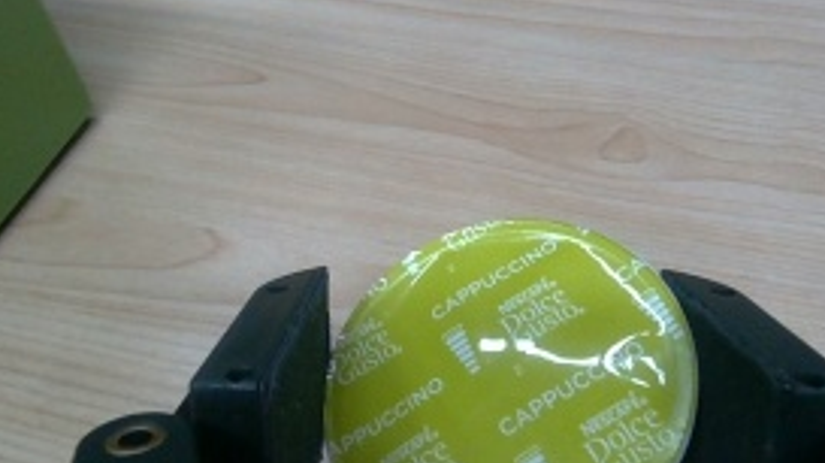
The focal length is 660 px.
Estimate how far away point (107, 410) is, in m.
0.128
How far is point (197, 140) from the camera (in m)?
0.177
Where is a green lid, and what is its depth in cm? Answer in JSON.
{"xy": [512, 379], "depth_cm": 7.8}
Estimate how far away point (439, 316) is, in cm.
8.3
